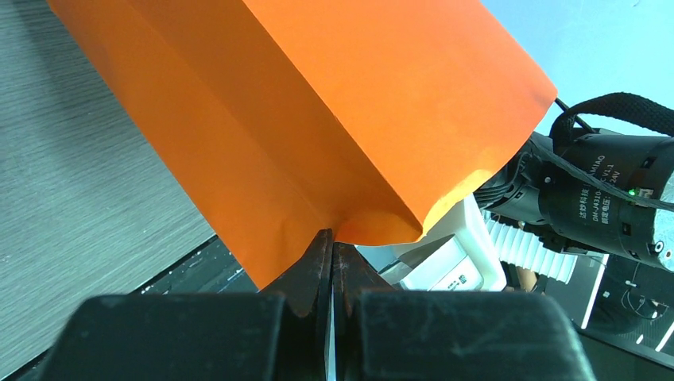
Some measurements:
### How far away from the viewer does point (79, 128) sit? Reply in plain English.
Point (79, 128) sits about 9.7 in away.

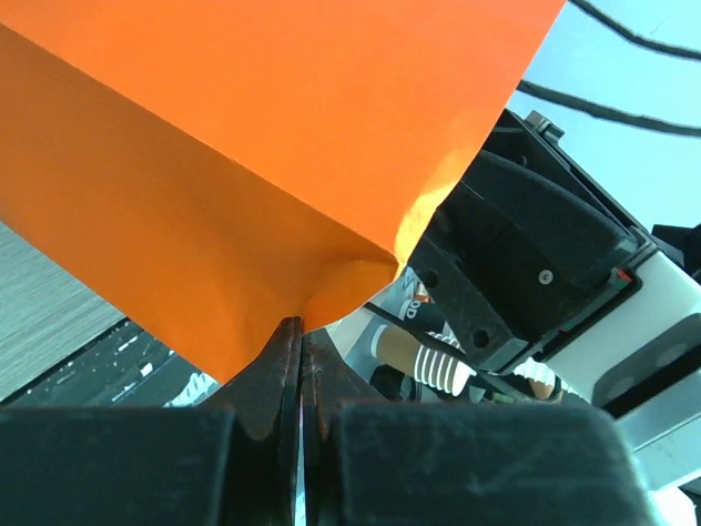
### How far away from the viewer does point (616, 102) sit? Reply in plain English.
Point (616, 102) sits about 27.0 in away.

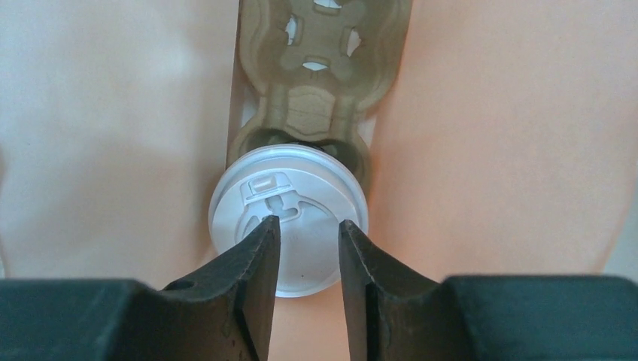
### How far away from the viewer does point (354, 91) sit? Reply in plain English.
Point (354, 91) sits about 6.4 in away.

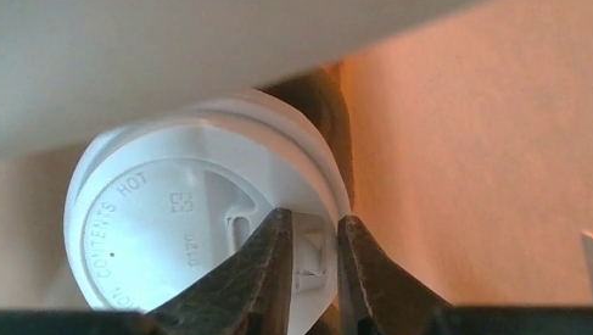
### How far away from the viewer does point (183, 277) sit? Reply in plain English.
Point (183, 277) sits about 5.9 in away.

